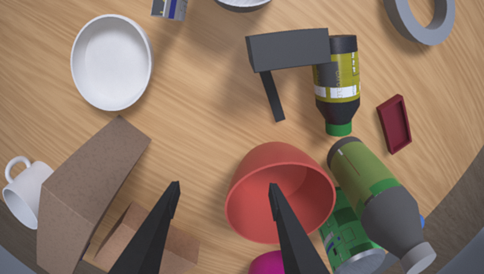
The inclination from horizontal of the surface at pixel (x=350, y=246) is 90°.
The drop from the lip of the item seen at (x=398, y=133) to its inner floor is 0.3in.
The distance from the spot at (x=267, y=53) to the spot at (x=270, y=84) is 3.2in.
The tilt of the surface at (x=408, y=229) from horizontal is 66°.
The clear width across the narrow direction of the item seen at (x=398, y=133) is 1.2in.
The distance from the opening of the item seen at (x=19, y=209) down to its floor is 3.2in.
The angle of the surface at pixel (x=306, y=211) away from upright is 11°.
